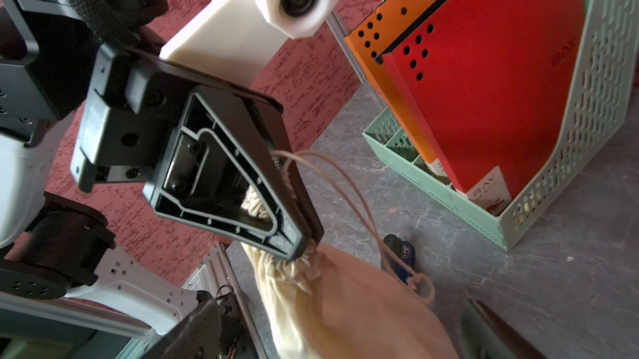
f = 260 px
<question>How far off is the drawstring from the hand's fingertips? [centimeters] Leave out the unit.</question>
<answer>7.1</answer>
